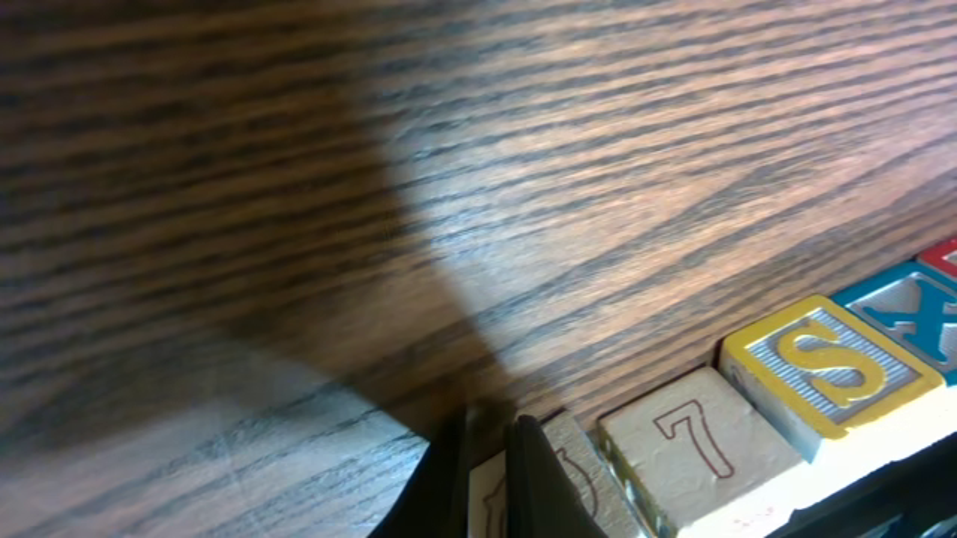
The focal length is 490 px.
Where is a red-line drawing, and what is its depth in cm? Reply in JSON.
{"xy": [685, 413], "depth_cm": 10.8}
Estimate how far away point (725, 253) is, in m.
0.094
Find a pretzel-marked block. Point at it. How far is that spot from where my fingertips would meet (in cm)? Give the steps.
Where the fingertips would meet: at (475, 441), depth: about 9.5 cm
Pretzel-marked block: at (848, 395), depth: about 9.6 cm
Ahead = object depth - fingertip depth = 9.6 - 9.5 = 0.1 cm
Right of the fingertips: about 7.5 cm
Down from the fingertips: about -0.8 cm
Total distance = sqrt(ahead^2 + right^2 + down^2) = sqrt(0.1^2 + 7.5^2 + (-0.8)^2) = 7.5 cm
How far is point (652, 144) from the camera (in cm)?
7.2
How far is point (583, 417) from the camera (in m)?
0.110
